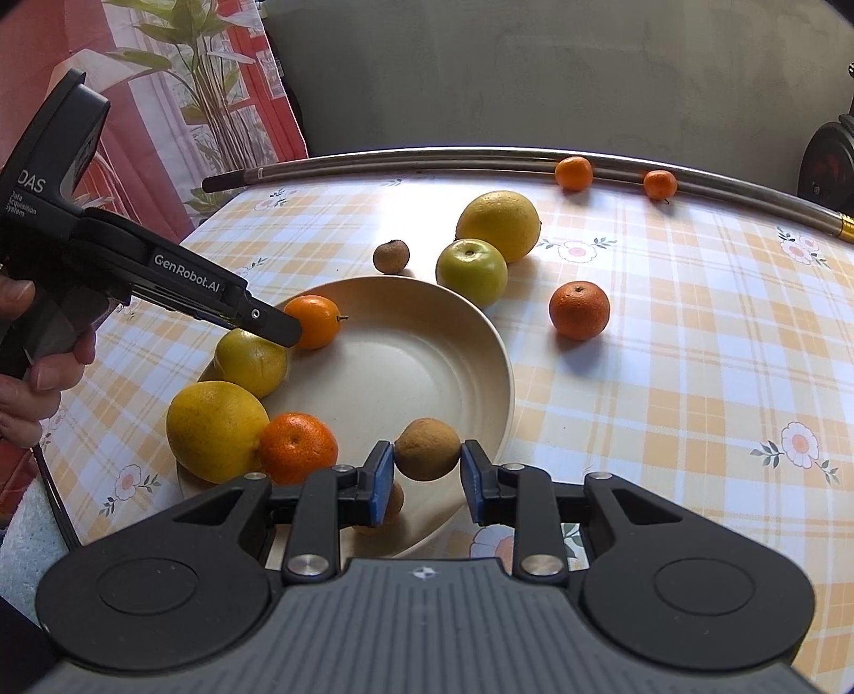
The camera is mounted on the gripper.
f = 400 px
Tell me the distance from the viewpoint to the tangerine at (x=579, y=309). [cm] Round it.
21 cm.
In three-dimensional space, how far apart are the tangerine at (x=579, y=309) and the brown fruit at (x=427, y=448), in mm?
130 mm.
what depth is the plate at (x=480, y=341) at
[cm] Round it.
21 cm.
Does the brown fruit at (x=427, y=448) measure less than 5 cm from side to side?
Yep.
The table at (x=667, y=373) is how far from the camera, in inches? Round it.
8 in.
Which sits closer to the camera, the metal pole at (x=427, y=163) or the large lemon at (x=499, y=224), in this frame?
The large lemon.
